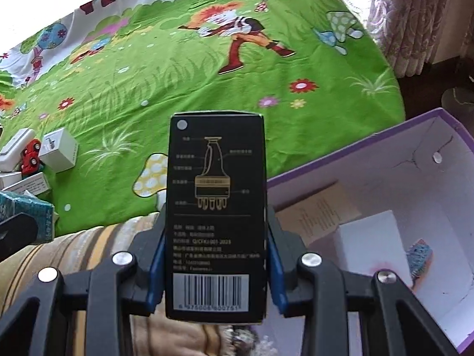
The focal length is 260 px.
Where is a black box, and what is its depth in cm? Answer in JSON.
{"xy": [215, 198], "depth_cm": 9.2}
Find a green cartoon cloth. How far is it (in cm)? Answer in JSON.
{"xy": [255, 33], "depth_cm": 41.3}
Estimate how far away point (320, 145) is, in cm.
25.6
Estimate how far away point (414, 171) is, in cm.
30.7
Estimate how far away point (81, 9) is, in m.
0.590
